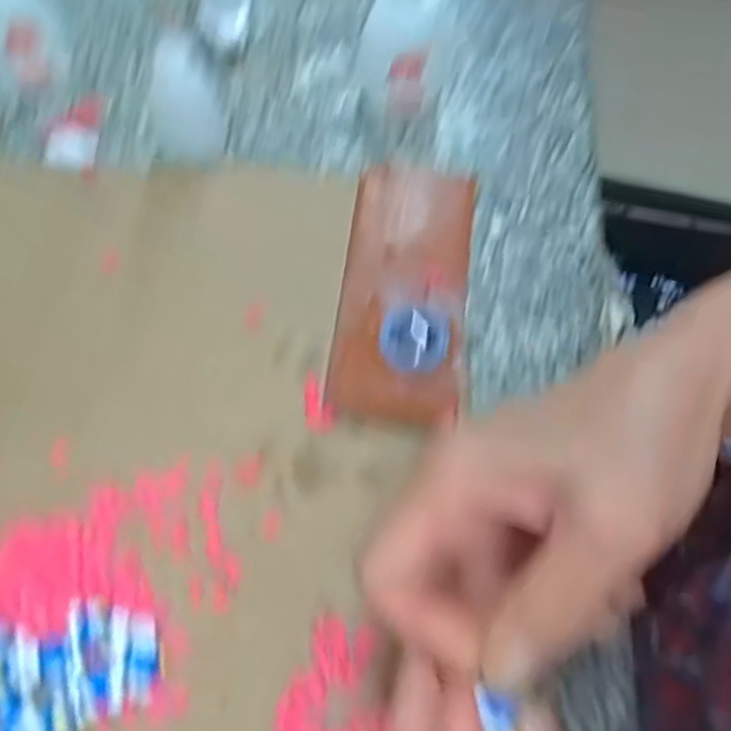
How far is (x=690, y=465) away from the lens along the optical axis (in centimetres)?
20.8

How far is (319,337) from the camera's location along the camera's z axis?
1.118ft

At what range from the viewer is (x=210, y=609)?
0.29m

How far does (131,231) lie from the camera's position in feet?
1.21

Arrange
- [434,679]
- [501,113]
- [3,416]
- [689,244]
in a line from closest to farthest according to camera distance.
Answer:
[434,679] → [3,416] → [501,113] → [689,244]

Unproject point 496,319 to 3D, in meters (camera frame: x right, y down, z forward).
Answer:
(0.062, -0.022, 0.354)

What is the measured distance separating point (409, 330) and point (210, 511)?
11.5 cm

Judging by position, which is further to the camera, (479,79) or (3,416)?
(479,79)

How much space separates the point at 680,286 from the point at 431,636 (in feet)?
3.00

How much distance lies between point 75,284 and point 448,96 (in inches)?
8.70

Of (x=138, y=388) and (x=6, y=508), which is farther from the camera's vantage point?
(x=138, y=388)

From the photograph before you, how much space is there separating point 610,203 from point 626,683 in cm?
75.7

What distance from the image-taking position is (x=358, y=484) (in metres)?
0.31

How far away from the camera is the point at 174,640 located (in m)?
0.28

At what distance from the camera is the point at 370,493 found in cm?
31.2

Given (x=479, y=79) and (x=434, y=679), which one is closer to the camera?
(x=434, y=679)

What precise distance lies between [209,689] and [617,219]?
831 millimetres

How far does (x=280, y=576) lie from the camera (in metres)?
0.29

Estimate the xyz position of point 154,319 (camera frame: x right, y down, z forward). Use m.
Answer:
(-0.104, -0.023, 0.373)

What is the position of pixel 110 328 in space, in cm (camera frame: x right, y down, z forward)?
(-12.6, -1.8, 37.1)

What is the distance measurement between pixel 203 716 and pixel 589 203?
0.969ft

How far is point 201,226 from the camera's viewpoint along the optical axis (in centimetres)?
37.2

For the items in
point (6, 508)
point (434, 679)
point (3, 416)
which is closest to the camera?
point (434, 679)
